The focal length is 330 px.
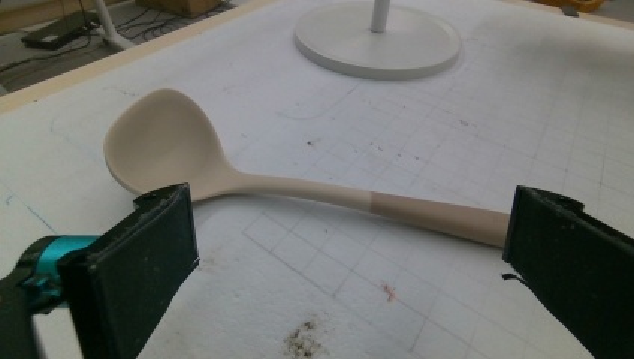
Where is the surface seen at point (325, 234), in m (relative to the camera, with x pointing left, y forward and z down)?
(-0.005, 0.212, 0.035)

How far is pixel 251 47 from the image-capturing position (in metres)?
0.394

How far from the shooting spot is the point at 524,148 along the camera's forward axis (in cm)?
27.7

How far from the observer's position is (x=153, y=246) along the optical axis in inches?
2.85

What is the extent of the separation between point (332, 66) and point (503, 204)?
0.727 ft

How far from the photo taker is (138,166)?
0.666ft

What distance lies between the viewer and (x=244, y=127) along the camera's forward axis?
0.937ft

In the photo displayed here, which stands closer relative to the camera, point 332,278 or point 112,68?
point 332,278

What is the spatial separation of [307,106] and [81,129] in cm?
19.9

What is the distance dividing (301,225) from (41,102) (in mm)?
286

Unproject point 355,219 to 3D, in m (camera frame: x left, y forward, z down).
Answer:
(-0.026, 0.221, 0.027)

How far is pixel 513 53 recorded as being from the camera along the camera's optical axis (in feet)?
1.330

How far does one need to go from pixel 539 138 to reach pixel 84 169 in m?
0.379

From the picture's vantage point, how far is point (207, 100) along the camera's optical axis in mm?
313

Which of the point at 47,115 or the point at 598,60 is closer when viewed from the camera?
the point at 47,115

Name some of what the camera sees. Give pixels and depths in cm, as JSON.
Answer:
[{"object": "stand", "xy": [379, 45], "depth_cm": 38.3}, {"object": "ladle", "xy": [225, 169], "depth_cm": 23.6}]

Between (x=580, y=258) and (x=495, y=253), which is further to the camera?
(x=495, y=253)

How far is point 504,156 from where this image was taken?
269mm
